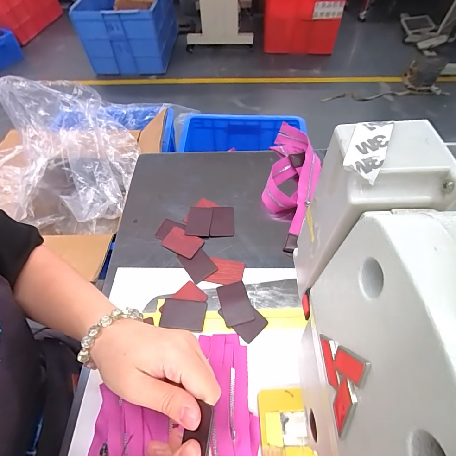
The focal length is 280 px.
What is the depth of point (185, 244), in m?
0.388
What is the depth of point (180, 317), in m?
0.332
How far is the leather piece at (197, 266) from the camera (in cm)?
37.1
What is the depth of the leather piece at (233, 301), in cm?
34.1
